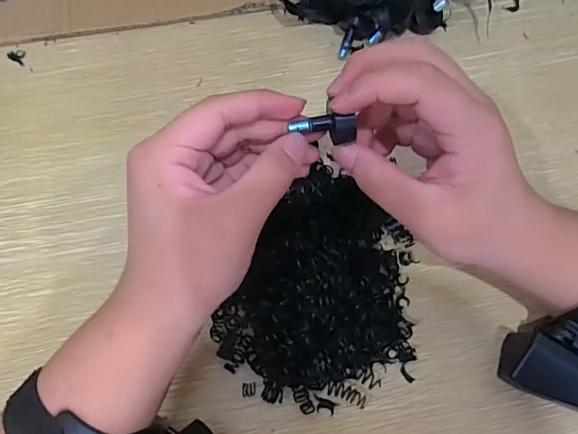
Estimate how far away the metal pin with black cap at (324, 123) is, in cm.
23.8
